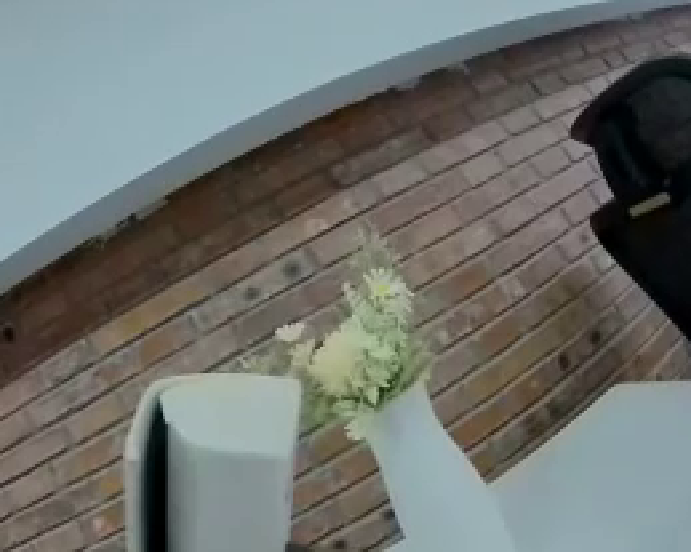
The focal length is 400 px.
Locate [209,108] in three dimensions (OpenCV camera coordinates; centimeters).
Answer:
(-21.5, -29.4, 65.3)

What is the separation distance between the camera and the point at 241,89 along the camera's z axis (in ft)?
2.220

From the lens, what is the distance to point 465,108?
95.2 cm

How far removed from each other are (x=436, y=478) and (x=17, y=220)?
0.702m

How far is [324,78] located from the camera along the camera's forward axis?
718mm

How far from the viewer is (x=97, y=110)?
0.608 metres

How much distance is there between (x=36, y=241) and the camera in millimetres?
531

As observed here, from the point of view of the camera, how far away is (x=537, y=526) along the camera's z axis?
1.386 ft

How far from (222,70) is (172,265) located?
1.204 ft

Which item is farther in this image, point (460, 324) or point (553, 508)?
point (460, 324)

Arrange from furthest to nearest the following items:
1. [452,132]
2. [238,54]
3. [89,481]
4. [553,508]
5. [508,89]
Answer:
[508,89] → [452,132] → [238,54] → [89,481] → [553,508]

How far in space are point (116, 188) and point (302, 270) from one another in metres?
0.358

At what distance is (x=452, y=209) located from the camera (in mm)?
859

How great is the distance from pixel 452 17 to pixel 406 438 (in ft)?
2.848

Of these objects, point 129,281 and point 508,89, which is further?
point 508,89

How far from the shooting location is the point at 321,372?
0.344m

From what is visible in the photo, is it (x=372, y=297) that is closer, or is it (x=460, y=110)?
(x=372, y=297)

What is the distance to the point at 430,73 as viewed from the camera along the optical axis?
0.961 meters

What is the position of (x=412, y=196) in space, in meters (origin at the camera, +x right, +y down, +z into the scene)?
(0.135, -0.160, 0.847)

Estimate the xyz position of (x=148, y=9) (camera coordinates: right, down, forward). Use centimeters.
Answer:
(-35.1, -55.7, 69.4)

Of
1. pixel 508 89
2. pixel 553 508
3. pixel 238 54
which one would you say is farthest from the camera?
pixel 508 89

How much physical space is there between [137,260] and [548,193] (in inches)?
34.88

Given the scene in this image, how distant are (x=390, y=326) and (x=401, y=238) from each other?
1.676 feet
